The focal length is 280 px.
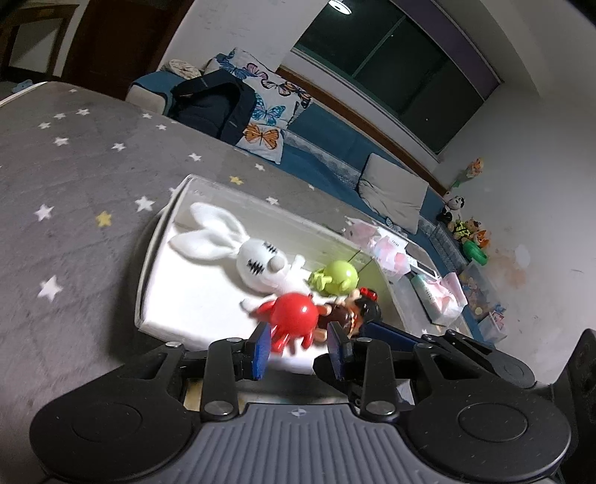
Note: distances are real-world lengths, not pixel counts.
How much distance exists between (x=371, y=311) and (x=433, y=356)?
0.23 m

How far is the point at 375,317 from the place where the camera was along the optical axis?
319mm

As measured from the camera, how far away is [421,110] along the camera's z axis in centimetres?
246.9

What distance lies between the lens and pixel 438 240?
7.487 feet

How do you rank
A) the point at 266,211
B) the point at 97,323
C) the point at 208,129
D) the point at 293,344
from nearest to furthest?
the point at 97,323 < the point at 293,344 < the point at 266,211 < the point at 208,129

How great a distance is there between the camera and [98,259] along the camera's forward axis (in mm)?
219

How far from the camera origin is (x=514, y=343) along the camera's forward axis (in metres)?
1.58

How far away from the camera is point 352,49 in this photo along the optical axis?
2.01 meters

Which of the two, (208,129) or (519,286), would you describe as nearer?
(208,129)

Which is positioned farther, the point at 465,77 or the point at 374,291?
the point at 465,77

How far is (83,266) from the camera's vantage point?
20.3 centimetres

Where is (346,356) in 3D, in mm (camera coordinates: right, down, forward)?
(19, 39, 108)

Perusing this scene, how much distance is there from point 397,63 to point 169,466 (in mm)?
3060

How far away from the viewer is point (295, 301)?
0.894 ft

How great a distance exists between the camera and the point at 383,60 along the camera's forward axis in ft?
6.86

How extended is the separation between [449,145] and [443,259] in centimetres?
153.7

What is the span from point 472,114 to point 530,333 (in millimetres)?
2487

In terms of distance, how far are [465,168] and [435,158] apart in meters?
0.42

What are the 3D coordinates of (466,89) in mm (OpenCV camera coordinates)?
(1867, -1931, 2239)

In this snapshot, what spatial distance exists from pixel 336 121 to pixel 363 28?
1226mm

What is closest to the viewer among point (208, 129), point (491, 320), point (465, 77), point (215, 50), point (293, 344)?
point (293, 344)

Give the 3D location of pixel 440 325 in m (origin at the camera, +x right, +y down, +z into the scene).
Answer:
(0.315, 0.143, 0.554)

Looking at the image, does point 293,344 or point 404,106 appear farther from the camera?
point 404,106
